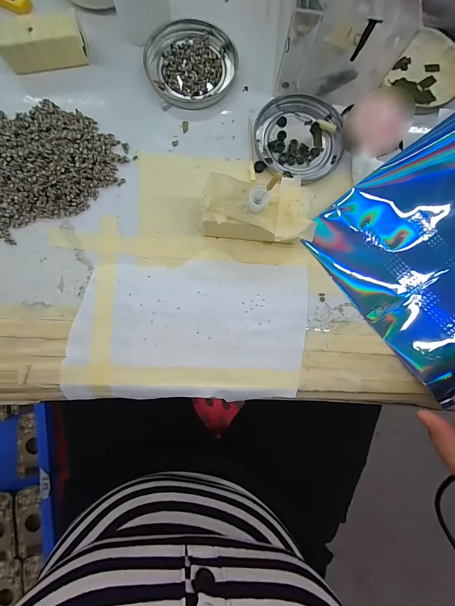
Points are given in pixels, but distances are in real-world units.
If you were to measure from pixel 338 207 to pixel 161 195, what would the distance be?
149 mm

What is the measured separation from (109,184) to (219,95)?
12.6cm

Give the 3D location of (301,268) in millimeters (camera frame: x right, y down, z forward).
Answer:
(62, -29, 244)

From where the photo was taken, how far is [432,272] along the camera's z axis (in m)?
0.236

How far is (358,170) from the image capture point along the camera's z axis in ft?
0.810

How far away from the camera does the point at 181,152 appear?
25.0 cm

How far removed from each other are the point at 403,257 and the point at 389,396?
0.380ft

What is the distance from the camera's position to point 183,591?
0.175 meters

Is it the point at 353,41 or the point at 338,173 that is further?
the point at 338,173

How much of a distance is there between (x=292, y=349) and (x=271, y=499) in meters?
0.278

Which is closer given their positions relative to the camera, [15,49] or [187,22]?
[15,49]

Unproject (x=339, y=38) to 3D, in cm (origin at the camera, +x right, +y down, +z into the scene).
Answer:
(8.0, -18.8, 20.6)

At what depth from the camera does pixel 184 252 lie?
0.240 m

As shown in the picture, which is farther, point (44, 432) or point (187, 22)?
point (44, 432)

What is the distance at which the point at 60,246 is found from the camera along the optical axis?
0.235 meters

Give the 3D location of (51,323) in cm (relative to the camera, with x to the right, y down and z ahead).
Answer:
(-13.7, 1.6, 22.6)

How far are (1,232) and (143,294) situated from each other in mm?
123

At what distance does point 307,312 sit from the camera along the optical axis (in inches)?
9.49

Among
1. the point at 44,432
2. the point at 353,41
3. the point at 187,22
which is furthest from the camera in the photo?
the point at 44,432

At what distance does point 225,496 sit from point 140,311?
21.0 cm

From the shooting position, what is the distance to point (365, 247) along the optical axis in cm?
24.3

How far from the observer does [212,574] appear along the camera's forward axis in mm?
186

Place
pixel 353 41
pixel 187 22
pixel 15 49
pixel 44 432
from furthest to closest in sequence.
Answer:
pixel 44 432 → pixel 187 22 → pixel 15 49 → pixel 353 41
